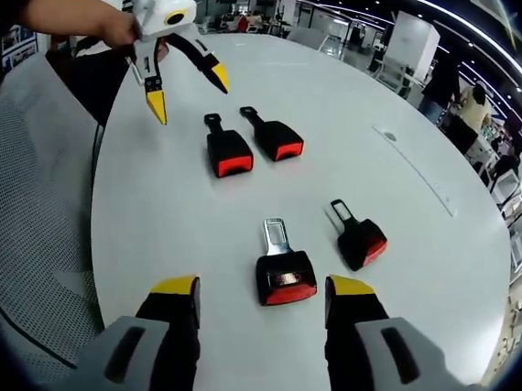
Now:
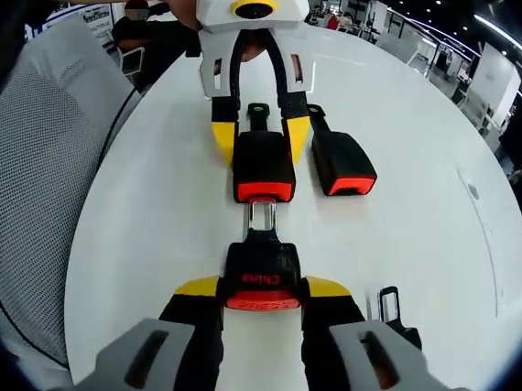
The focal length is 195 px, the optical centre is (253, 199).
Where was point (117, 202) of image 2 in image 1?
[126, 206]
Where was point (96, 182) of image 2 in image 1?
[97, 200]
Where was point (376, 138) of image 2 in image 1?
[298, 119]
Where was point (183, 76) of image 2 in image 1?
[134, 104]
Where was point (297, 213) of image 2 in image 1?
[259, 176]
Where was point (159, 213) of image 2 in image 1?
[167, 201]
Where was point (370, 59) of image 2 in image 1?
[284, 54]
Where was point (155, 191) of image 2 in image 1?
[156, 189]
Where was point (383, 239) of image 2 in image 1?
[320, 178]
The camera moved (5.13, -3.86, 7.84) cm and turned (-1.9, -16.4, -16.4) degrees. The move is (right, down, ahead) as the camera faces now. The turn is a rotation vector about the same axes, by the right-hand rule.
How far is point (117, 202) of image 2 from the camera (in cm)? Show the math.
In image 1: (126, 206)
Lens distortion: too large to triangulate
Estimated depth ≈ 16.8 cm
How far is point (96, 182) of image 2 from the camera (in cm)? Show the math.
In image 1: (97, 200)
Lens distortion: too large to triangulate
Estimated depth ≈ 18.2 cm
